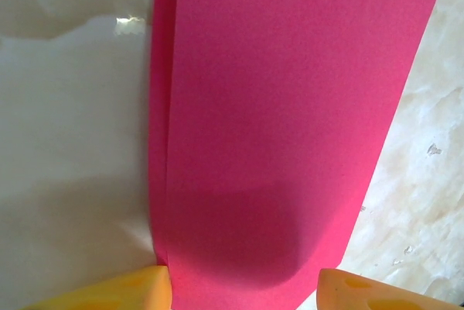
Taken left-right from the claw, the pink sheet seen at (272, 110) is located 0.008 meters right.
The up/down move of the end effector in its own frame that lines it up with the pink sheet is 0.049 meters up.
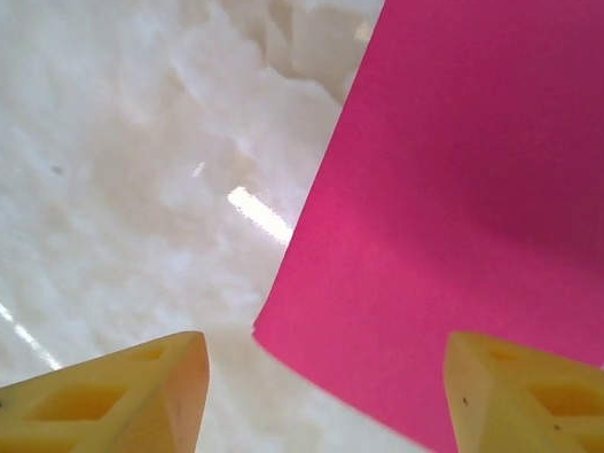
Taken left-right from the claw, the pink sheet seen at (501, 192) is located 0.048 meters right.
The up/down move of the end effector in its own frame that lines it up with the pink sheet is 0.016 meters up.
